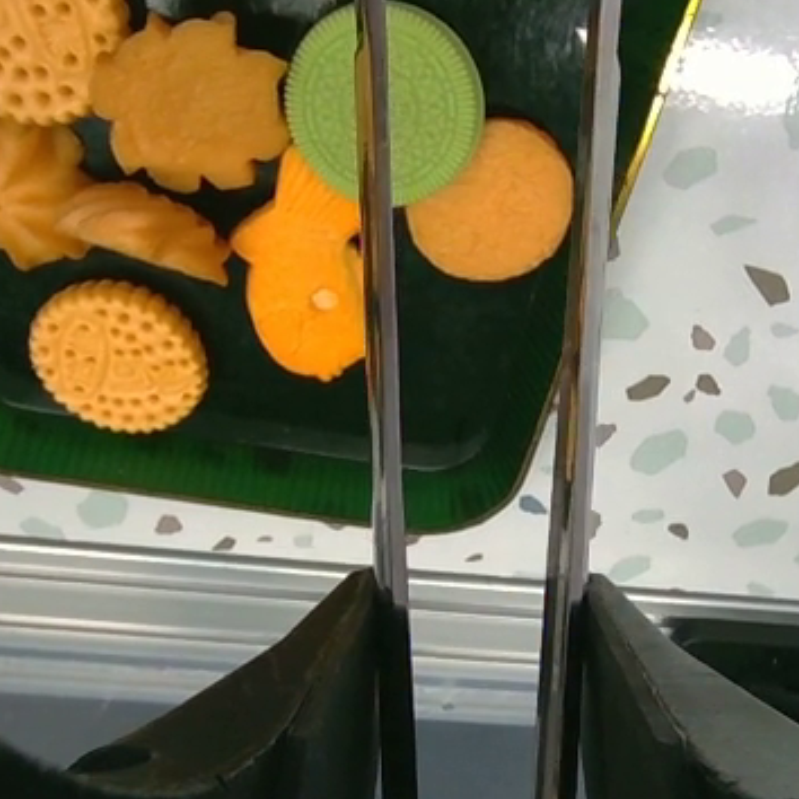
0.019 meters of clearance, enough for the cookies? True or false?
=> false
If you stretched a string from the plain orange round near (495, 199) straight to the green round near (326, 77), how long would it be? Roughly is fine.
=> 0.05 meters
Depth to the cookies, please. Roughly is fine.
=> 0.19 meters
